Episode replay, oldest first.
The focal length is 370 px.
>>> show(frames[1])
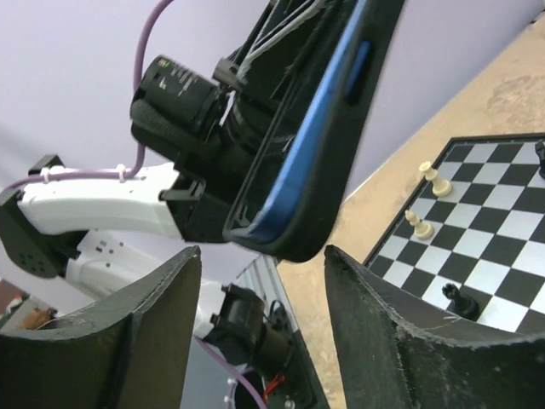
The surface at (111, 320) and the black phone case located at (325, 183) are 5.9 centimeters apart.
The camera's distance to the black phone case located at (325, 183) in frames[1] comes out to 9.6 centimeters.
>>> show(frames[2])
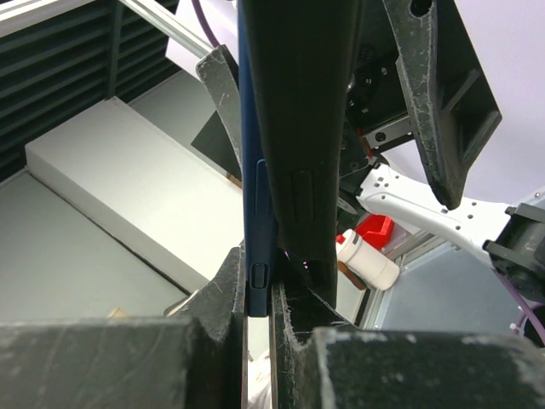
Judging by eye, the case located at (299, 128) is 7.1 centimeters from the camera.
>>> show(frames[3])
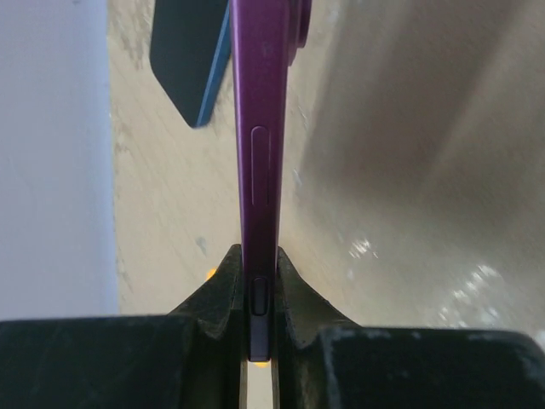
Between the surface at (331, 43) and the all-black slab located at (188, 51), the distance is 10.3 centimeters.
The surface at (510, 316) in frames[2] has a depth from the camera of 53.2 centimeters.
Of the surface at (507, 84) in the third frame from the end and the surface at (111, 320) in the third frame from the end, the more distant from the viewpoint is the surface at (507, 84) in the third frame from the end.
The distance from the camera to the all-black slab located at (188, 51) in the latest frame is 21.7 centimeters.
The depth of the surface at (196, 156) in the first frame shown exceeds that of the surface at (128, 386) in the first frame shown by 22.2 centimeters.
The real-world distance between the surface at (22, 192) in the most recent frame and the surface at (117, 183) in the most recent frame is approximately 9.9 centimeters.
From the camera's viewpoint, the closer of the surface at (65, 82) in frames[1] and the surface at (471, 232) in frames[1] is the surface at (471, 232) in frames[1].
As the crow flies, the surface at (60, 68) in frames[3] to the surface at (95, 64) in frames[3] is 3.1 centimeters.
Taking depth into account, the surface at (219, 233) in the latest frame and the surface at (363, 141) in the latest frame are 14.6 centimeters apart.
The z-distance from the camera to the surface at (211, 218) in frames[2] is 283.2 centimeters.
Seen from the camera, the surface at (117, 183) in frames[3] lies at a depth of 41.7 centimeters.
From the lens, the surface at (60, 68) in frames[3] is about 33.3 centimeters away.
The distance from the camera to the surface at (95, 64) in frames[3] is 34.3 centimeters.
